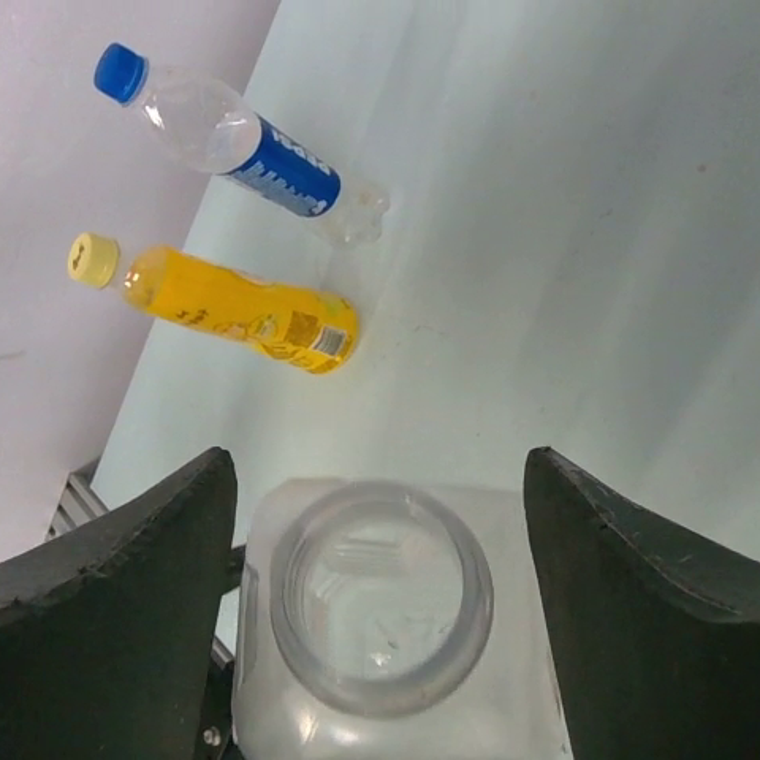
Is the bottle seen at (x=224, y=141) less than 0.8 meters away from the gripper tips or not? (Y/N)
Y.
